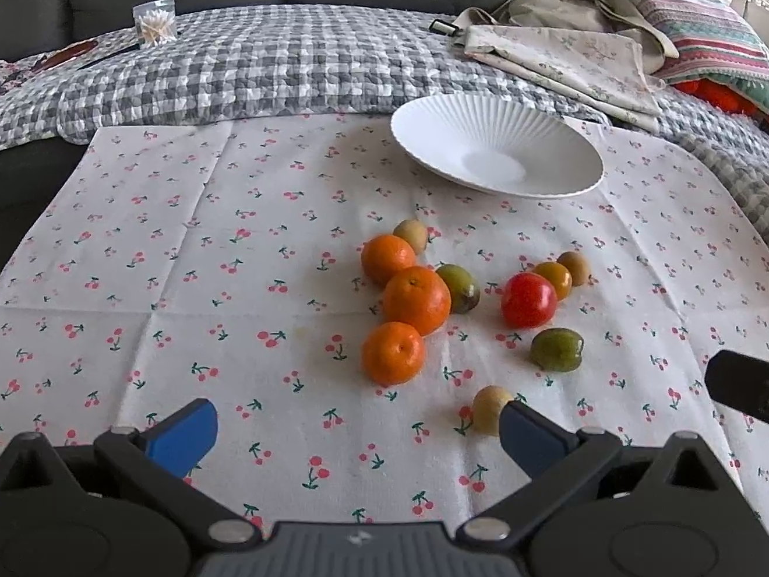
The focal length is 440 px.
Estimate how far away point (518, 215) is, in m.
0.368
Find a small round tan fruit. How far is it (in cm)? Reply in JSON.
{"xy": [411, 231], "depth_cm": 31.4}
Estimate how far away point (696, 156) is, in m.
0.437
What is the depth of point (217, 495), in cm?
20.3
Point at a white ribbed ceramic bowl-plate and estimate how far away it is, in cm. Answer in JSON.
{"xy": [491, 144], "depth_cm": 43.8}
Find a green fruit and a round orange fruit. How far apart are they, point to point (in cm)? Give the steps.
Green fruit: pixel (556, 350), depth ~ 24.7 cm
Round orange fruit: pixel (417, 297), depth ~ 25.5 cm
Gap in the image plane ~ 9.3 cm
Depth gap = 25.5 - 24.7 = 0.8 cm
Straight-line distance = sqrt(gap in the image plane**2 + depth gap**2) = sqrt(9.3**2 + 0.8**2) = 9.3 cm
